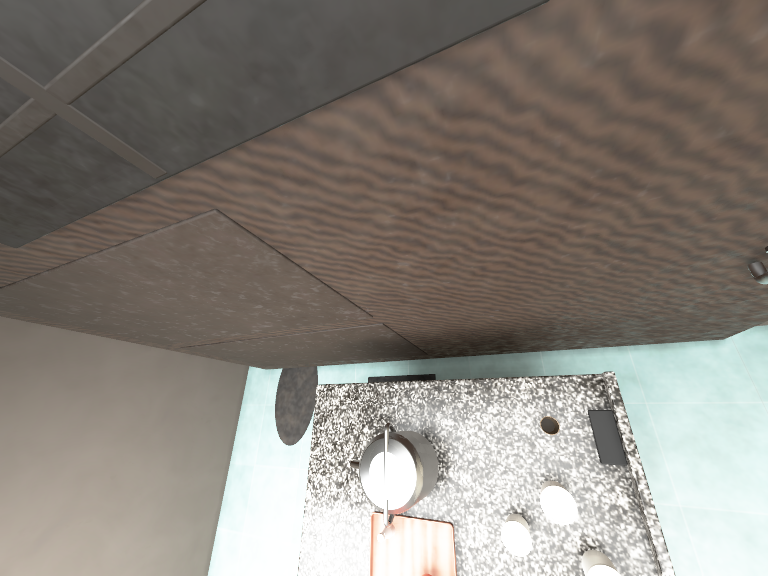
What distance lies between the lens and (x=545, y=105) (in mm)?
425

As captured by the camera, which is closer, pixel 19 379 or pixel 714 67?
pixel 714 67

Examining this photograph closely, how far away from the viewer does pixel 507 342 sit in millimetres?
1703

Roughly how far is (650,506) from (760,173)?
88.7 cm

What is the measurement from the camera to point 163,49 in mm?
358

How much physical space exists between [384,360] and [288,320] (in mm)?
1107

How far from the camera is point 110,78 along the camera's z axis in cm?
39.0

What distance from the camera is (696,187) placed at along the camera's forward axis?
0.568 meters

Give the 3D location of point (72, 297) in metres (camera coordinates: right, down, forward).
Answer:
(-1.200, 0.037, 1.125)

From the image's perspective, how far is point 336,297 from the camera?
42.81 inches

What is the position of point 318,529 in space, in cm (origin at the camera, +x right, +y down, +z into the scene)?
(-27.4, 100.9, 122.0)

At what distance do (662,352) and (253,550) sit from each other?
3064 millimetres

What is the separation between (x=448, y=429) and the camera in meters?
1.165

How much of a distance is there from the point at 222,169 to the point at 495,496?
4.168ft

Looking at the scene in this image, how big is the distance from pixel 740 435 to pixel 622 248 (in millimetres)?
1535

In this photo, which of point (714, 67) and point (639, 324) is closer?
point (714, 67)

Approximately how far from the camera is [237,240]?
746 millimetres

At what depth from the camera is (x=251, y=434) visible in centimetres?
258.5

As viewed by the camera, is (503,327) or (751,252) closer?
(751,252)

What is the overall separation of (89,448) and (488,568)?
226.5cm

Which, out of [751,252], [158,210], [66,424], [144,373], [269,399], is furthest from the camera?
[269,399]

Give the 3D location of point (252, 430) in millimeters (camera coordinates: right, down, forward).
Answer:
(-1169, 1267, 2597)

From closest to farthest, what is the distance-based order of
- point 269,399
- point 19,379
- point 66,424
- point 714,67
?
point 714,67
point 19,379
point 66,424
point 269,399
